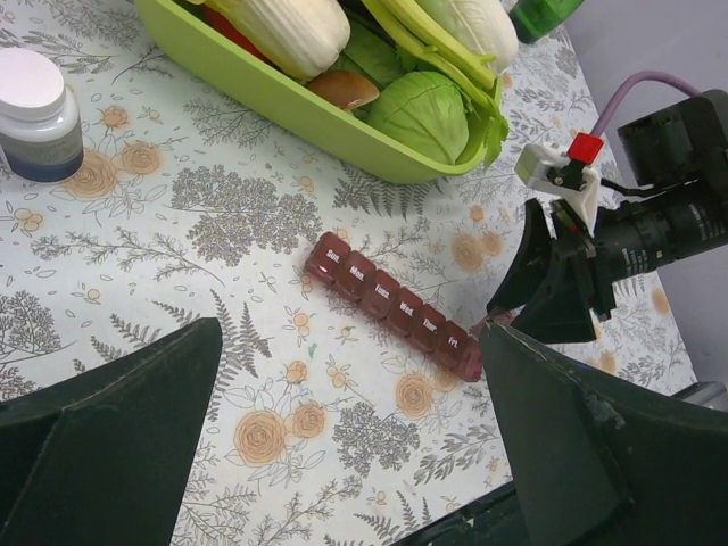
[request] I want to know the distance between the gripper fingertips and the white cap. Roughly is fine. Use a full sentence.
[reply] The gap from the gripper tips to the white cap is around 243 mm.
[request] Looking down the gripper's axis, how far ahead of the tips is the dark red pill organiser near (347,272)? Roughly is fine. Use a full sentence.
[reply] Depth-wise, along the approach, the dark red pill organiser lies in front of the fingers by 169 mm.
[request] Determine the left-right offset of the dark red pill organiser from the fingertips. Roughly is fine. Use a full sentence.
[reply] Laterally, the dark red pill organiser lies away from the gripper tips by 6 mm left.
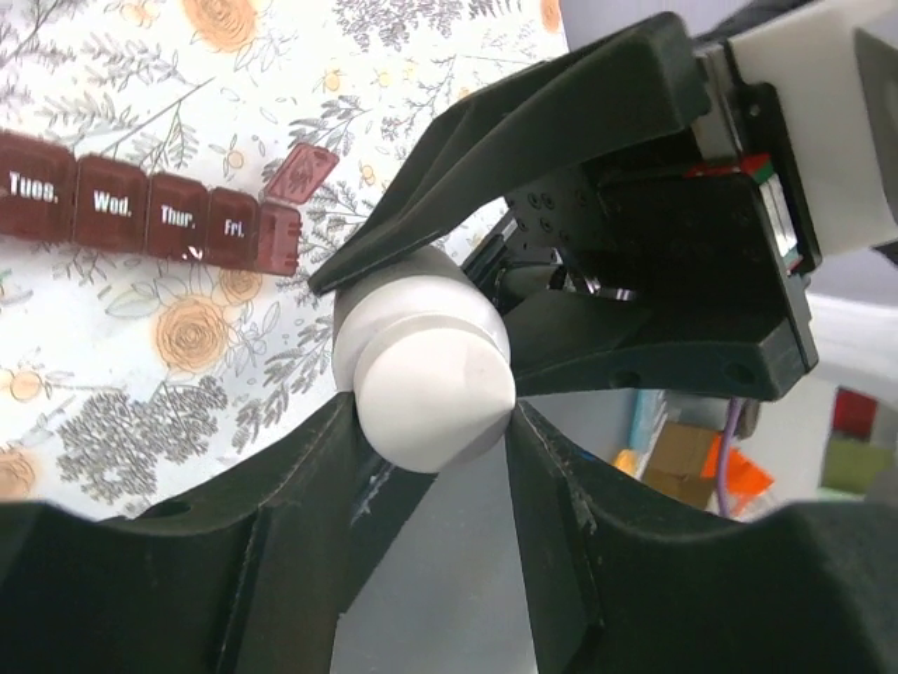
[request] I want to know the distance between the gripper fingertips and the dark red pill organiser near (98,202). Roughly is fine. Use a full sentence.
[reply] The gap from the gripper tips to the dark red pill organiser is around 181 mm.
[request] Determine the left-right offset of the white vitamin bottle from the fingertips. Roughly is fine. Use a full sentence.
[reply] Laterally, the white vitamin bottle lies away from the gripper tips by 2 mm left.
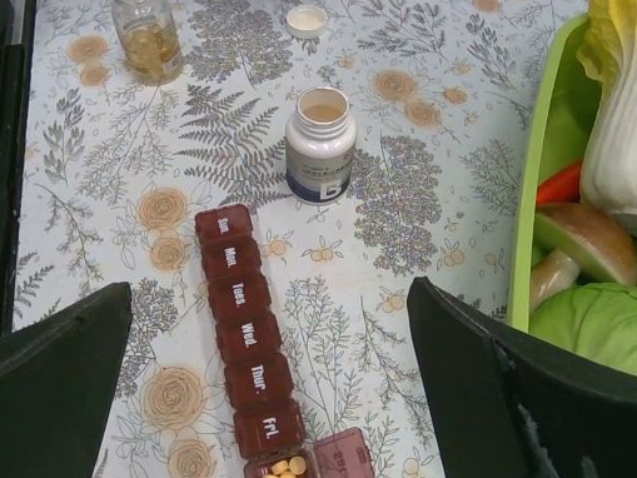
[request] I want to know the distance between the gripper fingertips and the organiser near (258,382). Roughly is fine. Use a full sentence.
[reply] The gap from the gripper tips to the organiser near (258,382) is around 165 mm.
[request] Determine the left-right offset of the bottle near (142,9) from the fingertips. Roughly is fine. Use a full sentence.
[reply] Laterally, the bottle near (142,9) lies away from the gripper tips by 108 mm left.
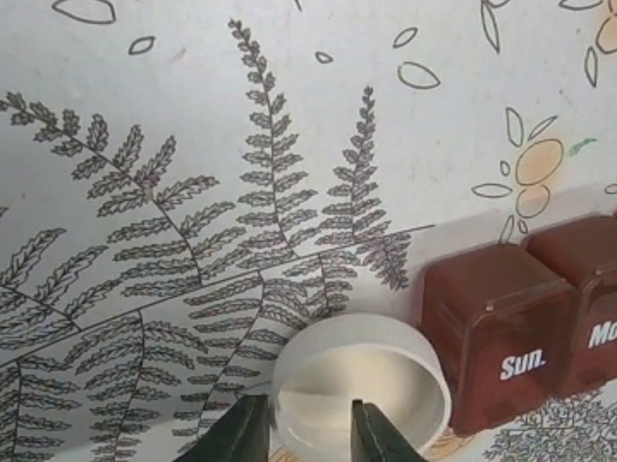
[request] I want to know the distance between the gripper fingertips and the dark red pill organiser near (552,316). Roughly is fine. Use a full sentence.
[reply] The gap from the gripper tips to the dark red pill organiser near (552,316) is around 58 mm.
